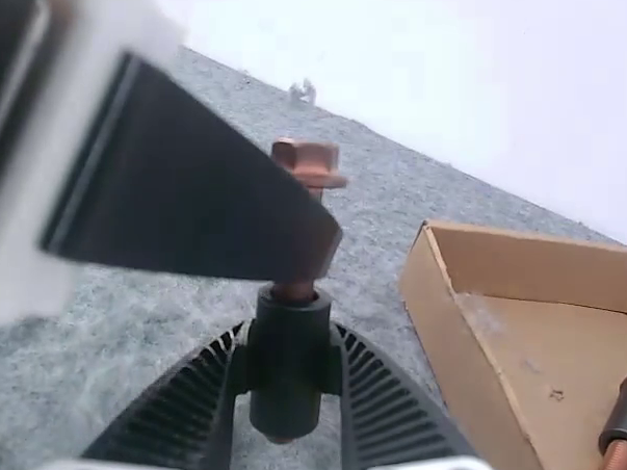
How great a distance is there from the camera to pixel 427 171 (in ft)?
1.305

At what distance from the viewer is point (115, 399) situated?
16.1 cm

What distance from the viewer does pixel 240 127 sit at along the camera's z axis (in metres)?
0.391

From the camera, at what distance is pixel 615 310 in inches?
10.56

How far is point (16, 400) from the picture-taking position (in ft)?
0.502

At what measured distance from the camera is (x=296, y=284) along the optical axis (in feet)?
0.353

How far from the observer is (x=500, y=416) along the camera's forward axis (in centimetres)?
15.3

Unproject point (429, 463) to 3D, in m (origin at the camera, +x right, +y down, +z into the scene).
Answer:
(0.019, 0.036, 0.075)

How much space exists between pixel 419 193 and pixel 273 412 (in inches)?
10.55

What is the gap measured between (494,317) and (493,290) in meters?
0.017

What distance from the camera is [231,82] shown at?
0.486m

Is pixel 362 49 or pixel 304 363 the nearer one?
pixel 304 363

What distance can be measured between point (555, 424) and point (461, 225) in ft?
0.308

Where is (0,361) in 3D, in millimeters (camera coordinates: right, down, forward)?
(-108, 44, 163)

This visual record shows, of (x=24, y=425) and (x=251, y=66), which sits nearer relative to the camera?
(x=24, y=425)

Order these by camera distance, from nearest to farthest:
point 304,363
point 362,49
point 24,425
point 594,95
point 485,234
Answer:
point 304,363 → point 24,425 → point 485,234 → point 594,95 → point 362,49

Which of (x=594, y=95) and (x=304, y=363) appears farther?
(x=594, y=95)

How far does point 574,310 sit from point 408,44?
26.5cm

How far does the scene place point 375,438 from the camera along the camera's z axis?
0.083m

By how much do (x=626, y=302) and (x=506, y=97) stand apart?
7.37 inches

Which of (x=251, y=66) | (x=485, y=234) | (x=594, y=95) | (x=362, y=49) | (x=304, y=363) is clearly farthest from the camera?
(x=251, y=66)

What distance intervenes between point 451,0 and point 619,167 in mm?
184

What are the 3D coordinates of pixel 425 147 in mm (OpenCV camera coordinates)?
(103, -81, 428)
